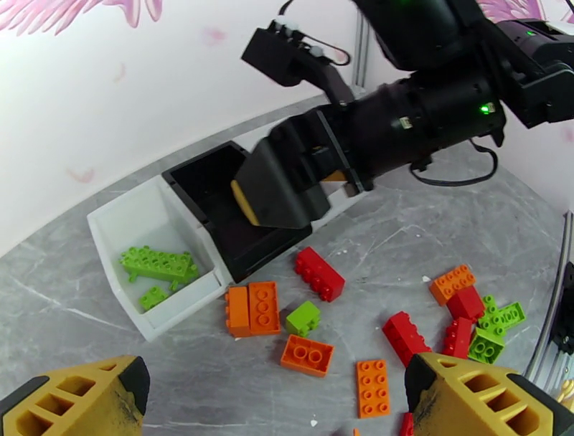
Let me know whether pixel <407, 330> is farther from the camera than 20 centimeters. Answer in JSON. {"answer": true}
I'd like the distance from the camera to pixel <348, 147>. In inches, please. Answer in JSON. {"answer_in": 7.3}
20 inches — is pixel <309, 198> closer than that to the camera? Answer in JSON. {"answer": true}
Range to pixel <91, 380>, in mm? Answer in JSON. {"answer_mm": 65}
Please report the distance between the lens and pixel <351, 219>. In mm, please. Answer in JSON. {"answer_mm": 436}
